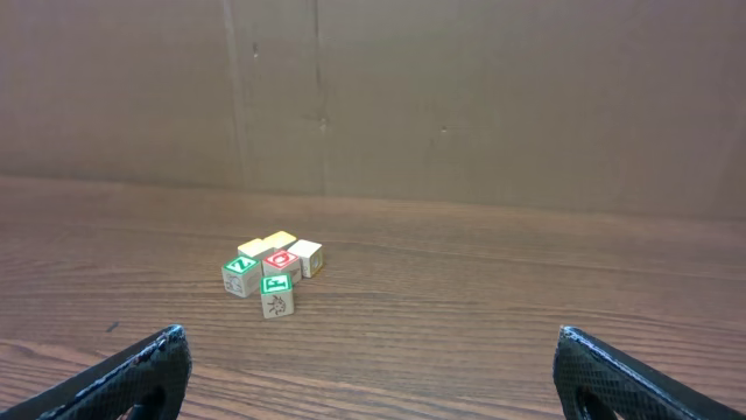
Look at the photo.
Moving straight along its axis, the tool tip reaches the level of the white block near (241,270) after 0.260 metres.
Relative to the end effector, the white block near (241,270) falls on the left.
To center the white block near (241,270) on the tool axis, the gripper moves 0.136 metres left and 0.152 metres down.
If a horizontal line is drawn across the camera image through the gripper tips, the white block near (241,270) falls above it.
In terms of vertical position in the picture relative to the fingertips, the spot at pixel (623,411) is further down.
